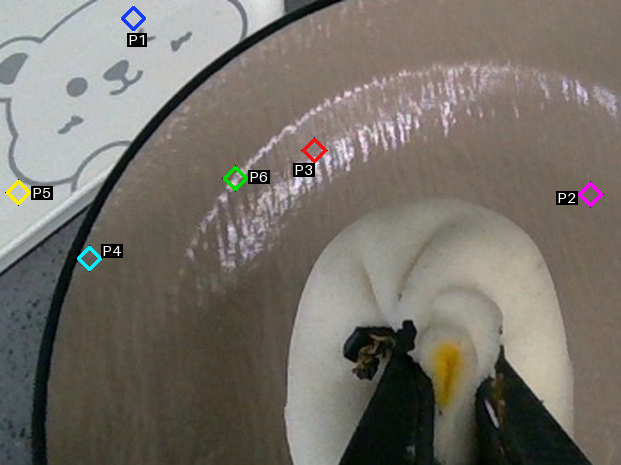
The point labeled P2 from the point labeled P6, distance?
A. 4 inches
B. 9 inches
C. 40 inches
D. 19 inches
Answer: A
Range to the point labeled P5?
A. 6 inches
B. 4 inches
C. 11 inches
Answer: C
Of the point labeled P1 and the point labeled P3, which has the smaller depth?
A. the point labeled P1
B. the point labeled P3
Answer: B
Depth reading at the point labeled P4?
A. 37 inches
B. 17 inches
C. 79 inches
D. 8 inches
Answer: D
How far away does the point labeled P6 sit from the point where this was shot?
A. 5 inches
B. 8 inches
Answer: B
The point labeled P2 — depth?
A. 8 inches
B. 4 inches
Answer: A
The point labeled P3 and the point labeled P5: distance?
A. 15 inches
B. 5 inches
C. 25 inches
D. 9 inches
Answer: B
